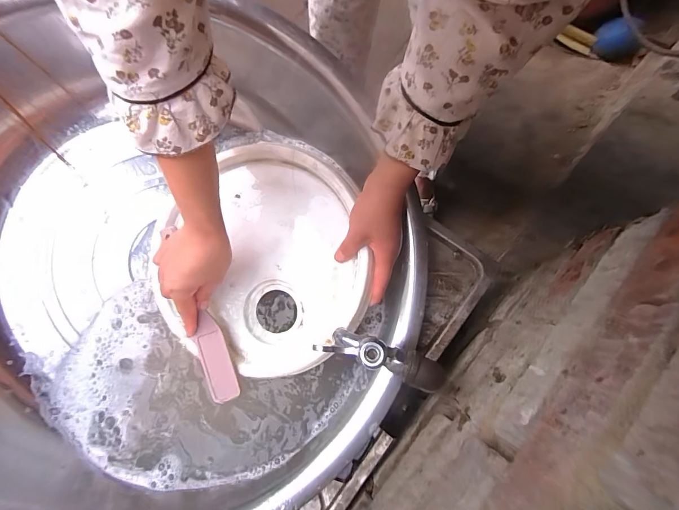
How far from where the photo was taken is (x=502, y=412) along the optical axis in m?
0.291

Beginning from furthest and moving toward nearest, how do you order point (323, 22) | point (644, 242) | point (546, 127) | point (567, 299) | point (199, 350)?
point (546, 127) > point (323, 22) > point (199, 350) > point (567, 299) > point (644, 242)

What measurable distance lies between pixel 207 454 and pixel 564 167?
3.560 feet

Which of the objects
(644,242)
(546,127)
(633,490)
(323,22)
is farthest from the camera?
(546,127)

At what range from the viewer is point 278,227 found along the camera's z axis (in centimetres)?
47.0

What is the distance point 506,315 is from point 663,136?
985 mm

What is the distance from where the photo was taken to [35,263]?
0.455 m

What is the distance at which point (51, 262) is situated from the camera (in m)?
0.462

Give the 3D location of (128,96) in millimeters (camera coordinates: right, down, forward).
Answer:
(-170, -127, 285)

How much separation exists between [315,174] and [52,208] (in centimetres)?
35.2

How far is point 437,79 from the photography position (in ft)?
1.033

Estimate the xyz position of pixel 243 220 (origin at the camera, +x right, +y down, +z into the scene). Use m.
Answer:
(-0.130, -0.046, 0.477)

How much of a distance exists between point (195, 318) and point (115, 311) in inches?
5.03

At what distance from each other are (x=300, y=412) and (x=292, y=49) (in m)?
0.442

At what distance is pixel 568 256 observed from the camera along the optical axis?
41.7 cm

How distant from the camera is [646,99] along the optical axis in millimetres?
979

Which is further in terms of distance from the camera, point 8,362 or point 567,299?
point 8,362

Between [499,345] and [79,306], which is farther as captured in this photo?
[79,306]

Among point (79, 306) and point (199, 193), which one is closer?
point (199, 193)

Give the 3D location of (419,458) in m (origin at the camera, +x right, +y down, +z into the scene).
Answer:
(0.081, 0.206, 0.358)

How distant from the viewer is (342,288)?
445mm

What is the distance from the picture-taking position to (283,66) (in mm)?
435

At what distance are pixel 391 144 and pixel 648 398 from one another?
27.7cm
